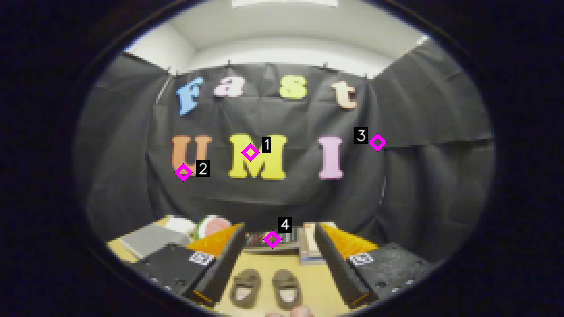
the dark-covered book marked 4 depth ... 544 mm.
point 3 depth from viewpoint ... 864 mm.
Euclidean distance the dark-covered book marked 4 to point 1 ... 586 mm.
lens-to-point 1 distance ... 865 mm.
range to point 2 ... 814 mm.
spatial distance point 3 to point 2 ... 1414 mm.
